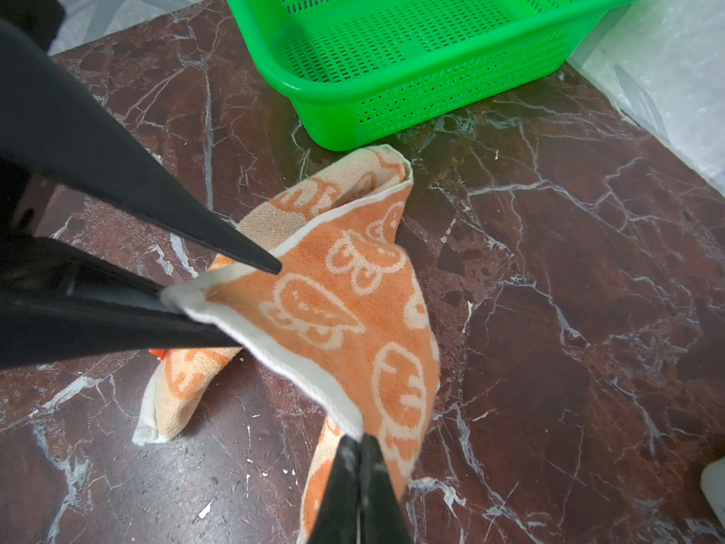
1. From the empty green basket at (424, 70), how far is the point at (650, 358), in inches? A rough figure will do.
11 inches
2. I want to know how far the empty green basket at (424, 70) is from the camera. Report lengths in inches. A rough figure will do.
9 inches
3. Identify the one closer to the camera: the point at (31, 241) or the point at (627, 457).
the point at (31, 241)
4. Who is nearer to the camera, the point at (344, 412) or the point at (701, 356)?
the point at (344, 412)
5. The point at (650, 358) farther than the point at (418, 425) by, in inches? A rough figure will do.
5 inches
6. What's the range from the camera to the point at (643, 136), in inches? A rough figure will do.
13 inches
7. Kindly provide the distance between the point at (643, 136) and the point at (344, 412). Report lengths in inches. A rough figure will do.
17 inches
